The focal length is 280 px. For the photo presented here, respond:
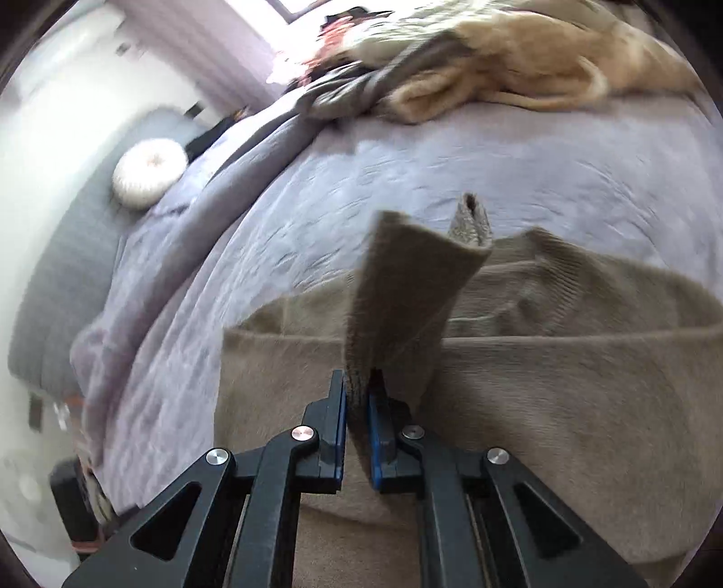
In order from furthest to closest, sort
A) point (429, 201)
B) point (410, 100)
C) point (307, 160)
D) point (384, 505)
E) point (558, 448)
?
1. point (307, 160)
2. point (410, 100)
3. point (429, 201)
4. point (384, 505)
5. point (558, 448)

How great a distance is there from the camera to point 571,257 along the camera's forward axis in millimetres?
139

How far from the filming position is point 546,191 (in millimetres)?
164

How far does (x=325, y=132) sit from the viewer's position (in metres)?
0.45

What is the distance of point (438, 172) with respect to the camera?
0.787 feet

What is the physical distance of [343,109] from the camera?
364 millimetres

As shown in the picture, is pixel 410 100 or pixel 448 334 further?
pixel 410 100

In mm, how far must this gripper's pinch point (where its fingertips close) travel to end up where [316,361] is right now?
97

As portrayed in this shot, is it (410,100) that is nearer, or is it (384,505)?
(384,505)

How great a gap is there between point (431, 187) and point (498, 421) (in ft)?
0.68

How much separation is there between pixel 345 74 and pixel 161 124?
4.351 ft

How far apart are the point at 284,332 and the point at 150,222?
3.290ft

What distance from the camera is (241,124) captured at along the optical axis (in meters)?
0.98

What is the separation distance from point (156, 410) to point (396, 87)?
609mm

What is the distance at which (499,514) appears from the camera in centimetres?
4.5

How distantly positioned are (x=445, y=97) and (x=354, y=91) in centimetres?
15.4

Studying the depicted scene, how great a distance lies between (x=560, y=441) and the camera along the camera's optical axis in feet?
0.34

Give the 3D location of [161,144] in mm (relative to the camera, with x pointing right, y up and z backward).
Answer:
(-918, 773, -907)

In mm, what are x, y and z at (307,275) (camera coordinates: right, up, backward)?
(-49, 33, -280)

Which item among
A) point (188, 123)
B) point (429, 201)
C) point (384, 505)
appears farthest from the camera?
point (188, 123)

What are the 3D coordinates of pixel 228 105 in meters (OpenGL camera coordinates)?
(-0.964, 1.544, -1.541)

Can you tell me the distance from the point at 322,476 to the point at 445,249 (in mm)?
73

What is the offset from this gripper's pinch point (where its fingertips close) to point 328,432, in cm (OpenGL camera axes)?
(-0.9, -0.2, 4.9)

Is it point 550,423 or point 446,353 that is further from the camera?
point 446,353

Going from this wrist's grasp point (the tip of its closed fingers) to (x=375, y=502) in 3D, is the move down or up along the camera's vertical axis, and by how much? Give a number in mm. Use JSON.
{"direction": "down", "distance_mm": 84}

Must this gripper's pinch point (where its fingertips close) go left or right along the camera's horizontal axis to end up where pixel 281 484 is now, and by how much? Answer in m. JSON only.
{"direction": "left", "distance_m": 0.019}

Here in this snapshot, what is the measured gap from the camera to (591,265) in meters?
0.13
